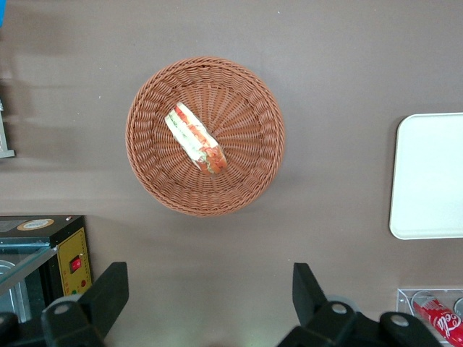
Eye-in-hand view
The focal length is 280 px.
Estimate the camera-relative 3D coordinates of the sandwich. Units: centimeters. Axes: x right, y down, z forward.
(-6.1, -6.7, 46.6)
